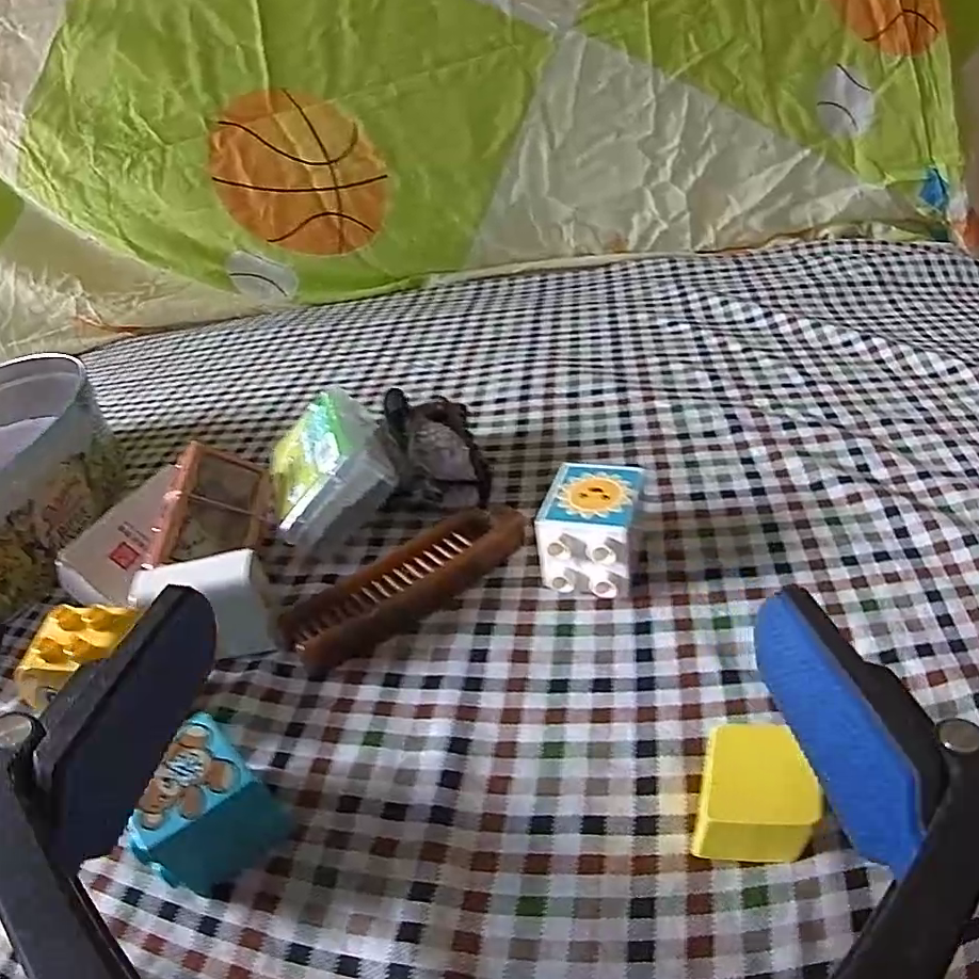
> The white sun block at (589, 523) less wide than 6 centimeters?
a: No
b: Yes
b
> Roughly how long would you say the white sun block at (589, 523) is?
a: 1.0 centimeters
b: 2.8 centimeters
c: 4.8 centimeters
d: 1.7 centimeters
c
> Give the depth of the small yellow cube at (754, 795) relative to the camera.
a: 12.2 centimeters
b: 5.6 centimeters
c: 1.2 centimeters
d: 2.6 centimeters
a
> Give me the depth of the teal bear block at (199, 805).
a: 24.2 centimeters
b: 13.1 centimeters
b
